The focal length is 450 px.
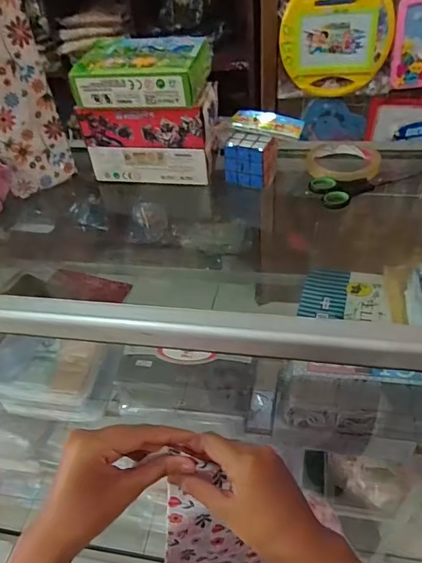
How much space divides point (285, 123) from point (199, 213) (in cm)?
126.7

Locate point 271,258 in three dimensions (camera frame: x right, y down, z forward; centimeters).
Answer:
(24.0, -7.7, 180.6)

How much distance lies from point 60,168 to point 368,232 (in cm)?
115.5

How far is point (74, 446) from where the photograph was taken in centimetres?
29.6

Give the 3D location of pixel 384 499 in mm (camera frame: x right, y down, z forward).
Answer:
(268, 337, 648)

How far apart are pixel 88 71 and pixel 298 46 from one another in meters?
0.90

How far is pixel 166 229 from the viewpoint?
6.339ft

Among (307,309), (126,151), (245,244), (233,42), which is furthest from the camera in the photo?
(245,244)

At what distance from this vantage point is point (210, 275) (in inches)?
78.96

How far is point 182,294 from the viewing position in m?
2.07

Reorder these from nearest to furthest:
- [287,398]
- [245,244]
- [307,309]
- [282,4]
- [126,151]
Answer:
[287,398], [126,151], [307,309], [282,4], [245,244]

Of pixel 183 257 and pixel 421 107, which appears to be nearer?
pixel 421 107

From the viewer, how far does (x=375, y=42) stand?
1243 millimetres

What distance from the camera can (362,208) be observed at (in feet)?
4.99

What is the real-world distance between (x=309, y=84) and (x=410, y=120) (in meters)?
0.30

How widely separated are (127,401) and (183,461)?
0.27 m

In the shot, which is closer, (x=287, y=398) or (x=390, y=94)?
(x=287, y=398)

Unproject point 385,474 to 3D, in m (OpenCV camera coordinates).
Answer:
(0.273, 0.303, 0.663)

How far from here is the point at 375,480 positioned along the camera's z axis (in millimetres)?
669

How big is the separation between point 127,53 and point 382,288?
1.635ft

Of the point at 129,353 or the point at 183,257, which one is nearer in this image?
the point at 129,353

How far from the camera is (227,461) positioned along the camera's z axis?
31.8cm

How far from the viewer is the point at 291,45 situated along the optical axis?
130.3 cm
